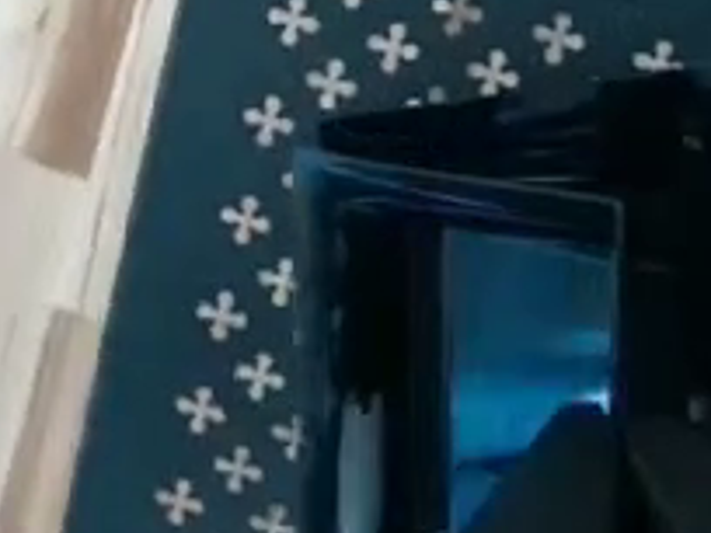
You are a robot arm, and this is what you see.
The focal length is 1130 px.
3D dist the surface at 60,419 to the surface at 81,113: 94 mm
viewer distance to the surface at 78,280: 355 mm
the surface at 78,280–the surface at 74,40 distance: 71 mm
farther one between the surface at 74,40 and the surface at 148,513: The surface at 74,40
d(the surface at 137,116, the surface at 148,513): 177 mm
depth separation the surface at 510,29 to the surface at 60,419: 190 mm
camera-to-surface at 81,113 distance: 348 mm
